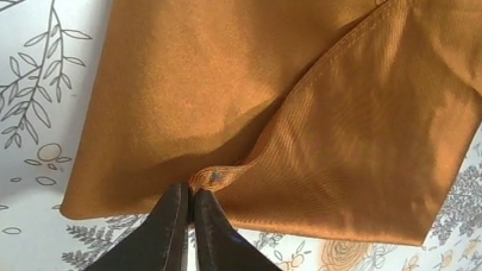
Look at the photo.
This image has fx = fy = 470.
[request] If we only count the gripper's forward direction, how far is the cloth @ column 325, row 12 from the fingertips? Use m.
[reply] 0.083m.
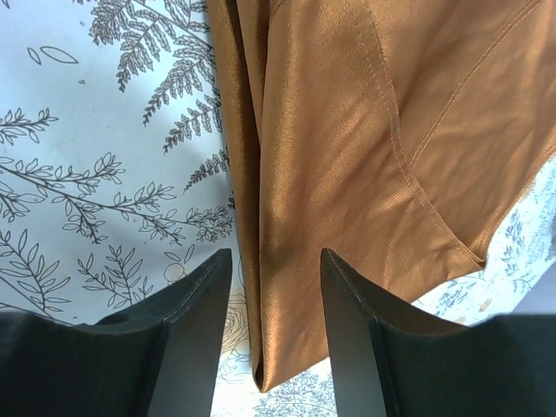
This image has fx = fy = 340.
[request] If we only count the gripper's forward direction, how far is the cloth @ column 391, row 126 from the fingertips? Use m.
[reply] 0.049m.
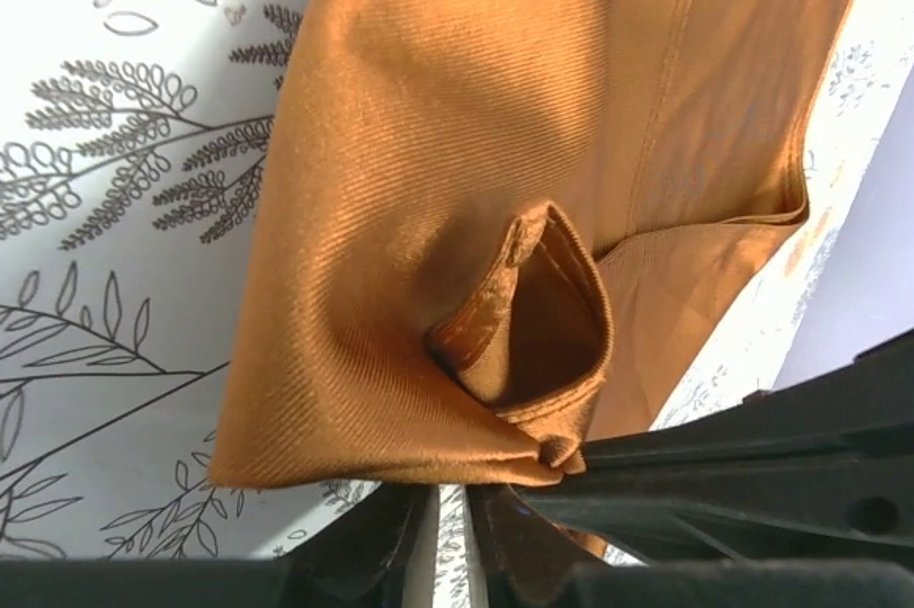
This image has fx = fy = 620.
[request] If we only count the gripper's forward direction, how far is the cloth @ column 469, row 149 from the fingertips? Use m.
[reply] 0.021m.
